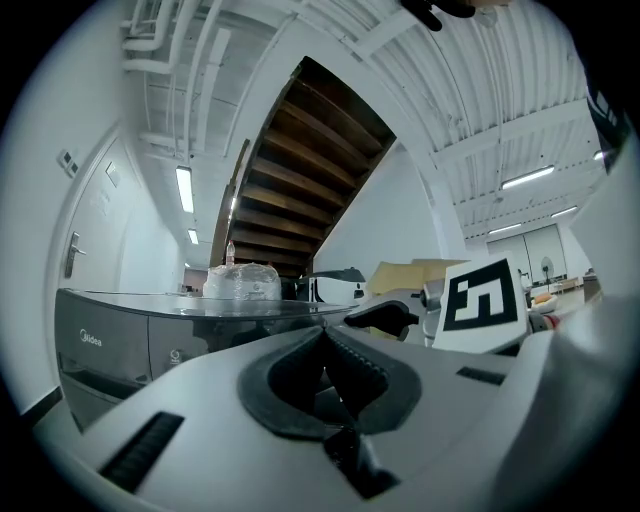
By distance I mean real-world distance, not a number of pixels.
[INFO] the spot at pixel 199,245 distance from the spot at pixel 383,223: 4.50m.
[INFO] the spot at pixel 297,165 to the spot at pixel 208,156 straight line: 1.09m.
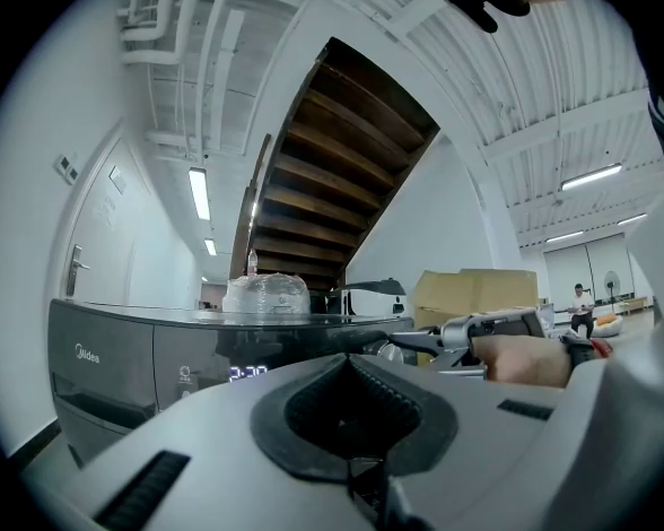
[INFO] the spot at pixel 323,334 distance from the spot at pixel 469,224: 1.48m.
[INFO] the spot at pixel 389,303 to the spot at pixel 431,273 straight line: 0.47m.
